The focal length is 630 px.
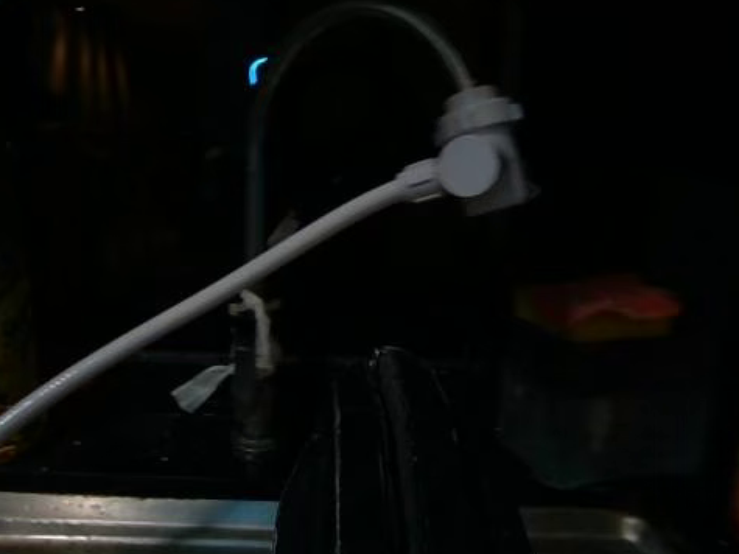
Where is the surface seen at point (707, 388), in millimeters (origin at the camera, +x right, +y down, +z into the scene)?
(222, 73, 431)

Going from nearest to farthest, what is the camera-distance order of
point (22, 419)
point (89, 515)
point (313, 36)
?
point (22, 419)
point (313, 36)
point (89, 515)

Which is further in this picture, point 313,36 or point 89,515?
point 89,515

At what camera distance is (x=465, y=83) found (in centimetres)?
31.9

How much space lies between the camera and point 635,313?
39.4cm

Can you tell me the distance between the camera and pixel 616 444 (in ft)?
1.41

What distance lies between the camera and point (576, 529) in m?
0.42

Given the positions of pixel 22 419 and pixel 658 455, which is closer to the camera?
pixel 22 419

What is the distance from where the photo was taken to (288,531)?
0.07 m

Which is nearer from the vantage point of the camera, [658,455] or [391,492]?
[391,492]

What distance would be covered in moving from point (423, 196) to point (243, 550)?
25.8 centimetres

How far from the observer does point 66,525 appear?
401 millimetres

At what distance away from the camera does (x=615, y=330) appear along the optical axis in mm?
400

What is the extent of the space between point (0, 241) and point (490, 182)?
1.042 ft

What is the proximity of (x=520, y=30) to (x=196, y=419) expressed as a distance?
37.7 centimetres

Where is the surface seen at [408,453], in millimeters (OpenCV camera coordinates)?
(5, 21, 76)

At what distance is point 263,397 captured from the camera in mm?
416

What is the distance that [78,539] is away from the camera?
0.40m

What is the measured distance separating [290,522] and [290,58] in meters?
0.34

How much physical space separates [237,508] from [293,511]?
1.237 ft

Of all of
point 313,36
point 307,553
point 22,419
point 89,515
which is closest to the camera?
point 307,553

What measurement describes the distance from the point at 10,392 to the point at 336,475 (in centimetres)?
43.2

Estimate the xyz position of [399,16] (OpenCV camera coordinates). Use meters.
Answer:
(0.015, -0.137, 0.335)
